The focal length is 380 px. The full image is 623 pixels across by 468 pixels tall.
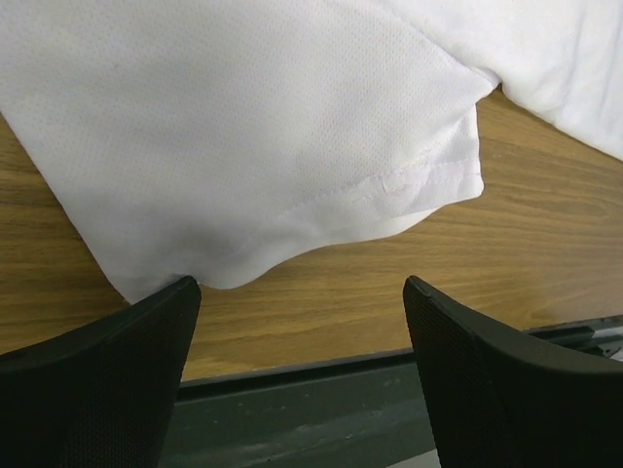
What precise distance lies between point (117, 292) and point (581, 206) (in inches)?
11.53

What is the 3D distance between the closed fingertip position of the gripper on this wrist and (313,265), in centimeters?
2.7

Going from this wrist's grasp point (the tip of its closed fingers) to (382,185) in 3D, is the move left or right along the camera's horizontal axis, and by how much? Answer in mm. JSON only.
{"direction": "right", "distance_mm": 35}

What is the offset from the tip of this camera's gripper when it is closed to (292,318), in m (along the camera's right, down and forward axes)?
(-0.004, 0.020, 0.037)

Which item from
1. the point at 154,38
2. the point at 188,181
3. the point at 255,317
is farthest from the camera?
the point at 255,317

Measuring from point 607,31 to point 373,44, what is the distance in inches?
5.43

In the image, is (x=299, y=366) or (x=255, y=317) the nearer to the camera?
(x=255, y=317)

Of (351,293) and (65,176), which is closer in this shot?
(65,176)

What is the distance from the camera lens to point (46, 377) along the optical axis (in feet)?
0.219

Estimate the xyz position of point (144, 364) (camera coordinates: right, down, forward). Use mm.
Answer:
(-47, 35, 104)

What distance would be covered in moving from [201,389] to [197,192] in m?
0.102

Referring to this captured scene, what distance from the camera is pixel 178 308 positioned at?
0.130 m

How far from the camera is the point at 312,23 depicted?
4.73 inches

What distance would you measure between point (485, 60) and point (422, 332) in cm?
11.2

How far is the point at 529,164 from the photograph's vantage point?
21.2 cm

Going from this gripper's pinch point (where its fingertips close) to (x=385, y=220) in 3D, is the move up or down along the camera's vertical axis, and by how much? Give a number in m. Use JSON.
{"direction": "up", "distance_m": 0.027}

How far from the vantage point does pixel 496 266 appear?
0.252m

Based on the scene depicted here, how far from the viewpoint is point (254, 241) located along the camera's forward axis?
152 millimetres

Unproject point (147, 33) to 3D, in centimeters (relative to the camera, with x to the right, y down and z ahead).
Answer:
(-4.5, -5.6, 10.3)

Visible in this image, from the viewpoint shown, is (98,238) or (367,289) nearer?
(98,238)

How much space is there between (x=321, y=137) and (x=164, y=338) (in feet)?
0.289

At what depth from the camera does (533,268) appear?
27.9cm

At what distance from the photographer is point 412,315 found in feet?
0.457

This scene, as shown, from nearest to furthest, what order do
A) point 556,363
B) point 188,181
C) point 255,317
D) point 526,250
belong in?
point 556,363 < point 188,181 < point 255,317 < point 526,250

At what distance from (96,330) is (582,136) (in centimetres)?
25.0

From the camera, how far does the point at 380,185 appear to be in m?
0.162

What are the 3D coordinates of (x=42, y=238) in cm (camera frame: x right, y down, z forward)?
(-8.4, 0.0, 11.6)
